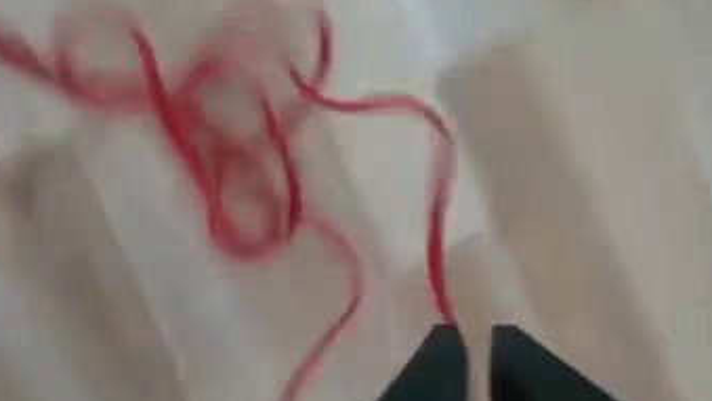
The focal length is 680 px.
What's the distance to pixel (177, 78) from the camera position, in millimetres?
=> 204 millimetres
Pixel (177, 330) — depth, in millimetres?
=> 200 millimetres
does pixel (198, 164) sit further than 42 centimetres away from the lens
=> no
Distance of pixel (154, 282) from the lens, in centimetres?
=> 19.9 centimetres
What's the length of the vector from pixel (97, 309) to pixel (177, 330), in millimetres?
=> 22 millimetres
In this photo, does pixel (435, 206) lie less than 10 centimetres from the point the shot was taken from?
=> no
